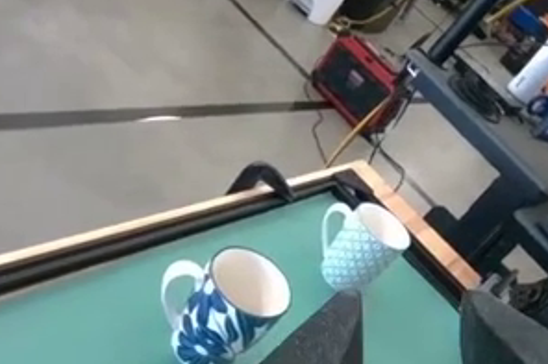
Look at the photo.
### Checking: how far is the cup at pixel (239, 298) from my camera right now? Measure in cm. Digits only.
53.2

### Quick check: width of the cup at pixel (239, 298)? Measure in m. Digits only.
0.114

